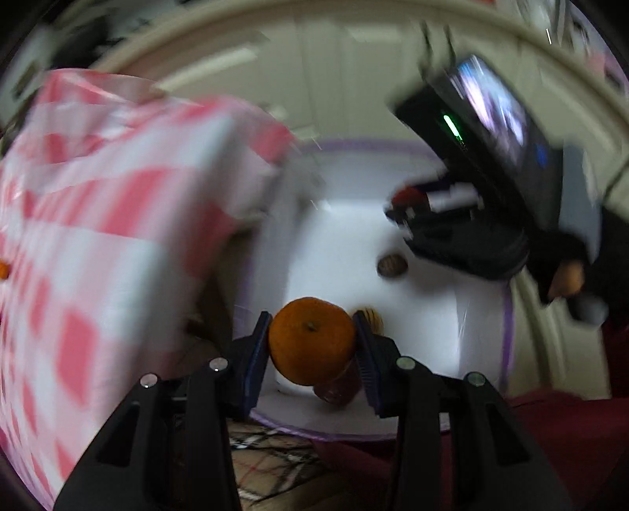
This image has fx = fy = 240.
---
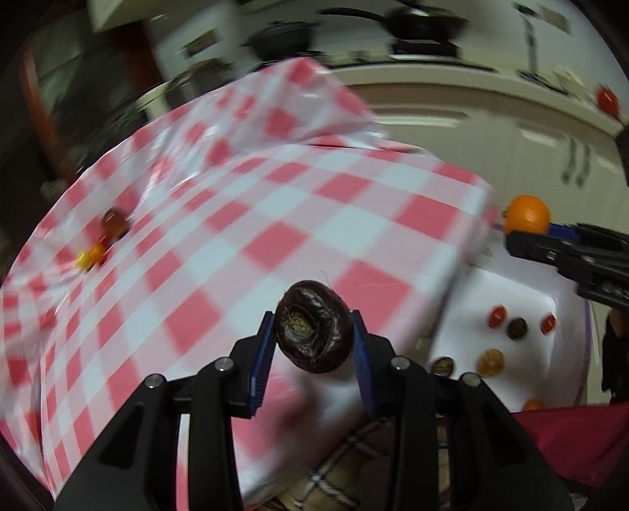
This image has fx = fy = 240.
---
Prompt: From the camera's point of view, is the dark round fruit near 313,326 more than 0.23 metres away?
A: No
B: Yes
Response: A: No

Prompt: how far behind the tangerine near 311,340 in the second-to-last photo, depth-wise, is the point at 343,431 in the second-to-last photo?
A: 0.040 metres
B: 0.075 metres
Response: B: 0.075 metres

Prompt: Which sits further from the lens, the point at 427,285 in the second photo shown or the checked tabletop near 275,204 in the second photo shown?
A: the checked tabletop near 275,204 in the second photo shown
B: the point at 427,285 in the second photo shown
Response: A: the checked tabletop near 275,204 in the second photo shown

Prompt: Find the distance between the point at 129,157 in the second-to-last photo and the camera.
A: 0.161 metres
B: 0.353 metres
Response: A: 0.161 metres

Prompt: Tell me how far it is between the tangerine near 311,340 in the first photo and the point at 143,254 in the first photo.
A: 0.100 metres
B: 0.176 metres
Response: A: 0.100 metres

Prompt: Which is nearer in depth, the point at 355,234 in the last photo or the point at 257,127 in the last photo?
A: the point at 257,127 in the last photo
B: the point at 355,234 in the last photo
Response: B: the point at 355,234 in the last photo

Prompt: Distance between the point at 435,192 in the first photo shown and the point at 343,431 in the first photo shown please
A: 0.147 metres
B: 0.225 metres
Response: B: 0.225 metres

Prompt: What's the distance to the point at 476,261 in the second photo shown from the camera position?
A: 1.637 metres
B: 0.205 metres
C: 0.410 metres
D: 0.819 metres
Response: C: 0.410 metres

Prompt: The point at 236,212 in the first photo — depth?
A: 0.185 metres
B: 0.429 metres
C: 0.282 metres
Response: A: 0.185 metres

